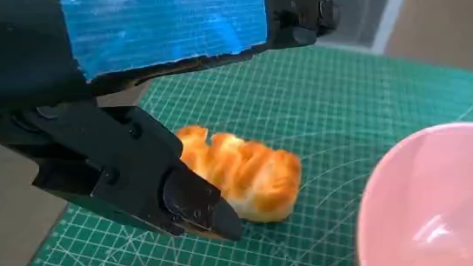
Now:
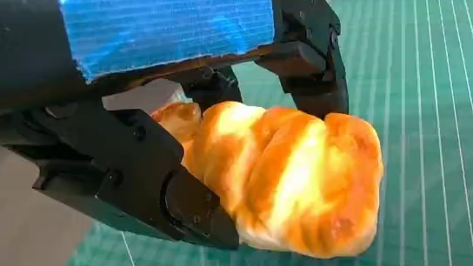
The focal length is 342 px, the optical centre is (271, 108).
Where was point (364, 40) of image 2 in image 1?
[290, 77]
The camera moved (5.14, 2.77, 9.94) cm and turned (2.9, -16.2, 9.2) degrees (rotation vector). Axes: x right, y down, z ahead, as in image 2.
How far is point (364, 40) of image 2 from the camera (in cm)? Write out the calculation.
Match in image 1: (290, 77)
Lens distortion: small
Corrected for the turn = (290, 77) rotated by (-2.9, 16.2, -9.2) degrees = (386, 82)
Disparity in y = 82 − 40 = 42 px
Pixels from centre = 82 − 108 = -26 px
Depth = (focal length × move down − pixels from centre × move ahead) / disparity = (342 × 2.77 − (-26) × 9.94) / 42 = (947.34 − (-258.44)) / 42 = 1205.78 / 42 = 28.7 cm
